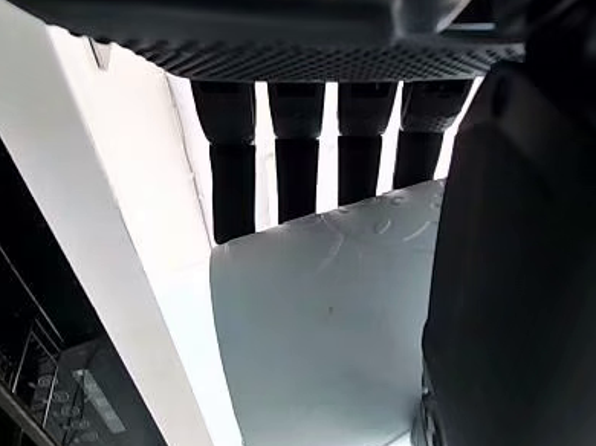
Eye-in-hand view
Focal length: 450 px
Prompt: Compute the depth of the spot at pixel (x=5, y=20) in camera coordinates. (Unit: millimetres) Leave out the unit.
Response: 189

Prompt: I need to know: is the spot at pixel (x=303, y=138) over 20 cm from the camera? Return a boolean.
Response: false

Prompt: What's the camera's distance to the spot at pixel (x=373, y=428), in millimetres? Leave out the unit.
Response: 91

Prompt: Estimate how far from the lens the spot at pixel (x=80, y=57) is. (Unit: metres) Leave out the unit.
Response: 0.241

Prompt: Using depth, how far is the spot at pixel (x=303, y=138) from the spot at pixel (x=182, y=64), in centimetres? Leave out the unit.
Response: 6.8

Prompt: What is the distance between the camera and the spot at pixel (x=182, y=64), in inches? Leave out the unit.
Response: 3.0

